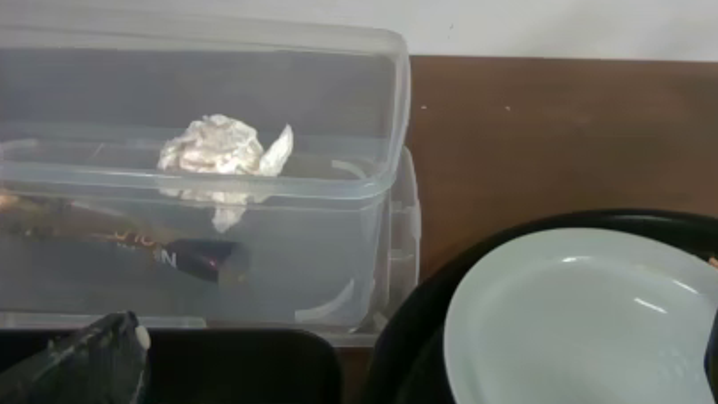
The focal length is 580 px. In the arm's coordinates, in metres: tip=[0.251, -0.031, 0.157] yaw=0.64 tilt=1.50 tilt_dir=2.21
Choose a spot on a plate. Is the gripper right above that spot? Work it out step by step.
Plate: pixel (585, 305)
Where the gripper would land: below the image
Gap right in the image ≈ 0.102 m
Gap up in the image ≈ 0.170 m
Image right, in the arm's axes = (cos(yaw), sin(yaw)) = (cos(0.64), sin(0.64)) = (0.802, 0.597)
Image up, in the arm's axes = (-sin(yaw), cos(yaw)) = (-0.597, 0.802)
Move = gap right * image right + gap up * image up = 0.102 * (0.802, 0.597) + 0.170 * (-0.597, 0.802) = (-0.020, 0.197) m
Goal = tip + move = (0.251, -0.031) + (-0.020, 0.197) = (0.231, 0.166) m
Length of the move = sqrt((-0.020)^2 + 0.197^2) = 0.198 m
Lined up (within 0.02 m)? 0.198 >= 0.02, so no
